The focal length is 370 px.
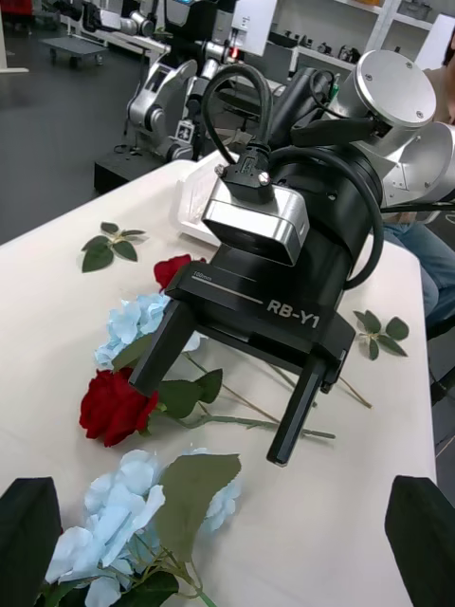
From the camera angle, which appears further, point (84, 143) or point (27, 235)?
point (84, 143)

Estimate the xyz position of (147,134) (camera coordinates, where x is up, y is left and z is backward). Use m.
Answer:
(0.940, 0.432, -2.046)

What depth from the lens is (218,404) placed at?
1.565 ft

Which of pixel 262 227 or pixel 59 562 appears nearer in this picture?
pixel 262 227

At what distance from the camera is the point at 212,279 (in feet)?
0.775

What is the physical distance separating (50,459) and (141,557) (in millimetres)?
146

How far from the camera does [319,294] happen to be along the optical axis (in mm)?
227

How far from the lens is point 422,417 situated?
548 millimetres

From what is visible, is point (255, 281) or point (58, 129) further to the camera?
point (58, 129)

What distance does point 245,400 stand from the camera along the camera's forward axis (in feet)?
1.611

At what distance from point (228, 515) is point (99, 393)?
18.3 cm

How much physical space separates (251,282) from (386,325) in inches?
21.86

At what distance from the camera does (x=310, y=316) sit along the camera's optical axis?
0.707 ft

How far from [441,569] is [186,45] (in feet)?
7.592

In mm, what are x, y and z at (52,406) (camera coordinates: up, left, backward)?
(-116, 196, -419)

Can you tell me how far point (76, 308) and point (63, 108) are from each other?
3811mm

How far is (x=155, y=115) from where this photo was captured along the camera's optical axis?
6.349ft

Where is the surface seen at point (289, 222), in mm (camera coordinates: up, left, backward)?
(43, -33, -194)

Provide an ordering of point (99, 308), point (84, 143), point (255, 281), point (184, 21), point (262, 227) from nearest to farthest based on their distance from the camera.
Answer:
point (262, 227) → point (255, 281) → point (99, 308) → point (184, 21) → point (84, 143)

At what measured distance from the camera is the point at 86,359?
478 millimetres

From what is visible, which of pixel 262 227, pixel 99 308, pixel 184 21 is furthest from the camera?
pixel 184 21

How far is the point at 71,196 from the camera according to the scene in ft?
7.850

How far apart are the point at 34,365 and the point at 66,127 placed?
11.196 feet
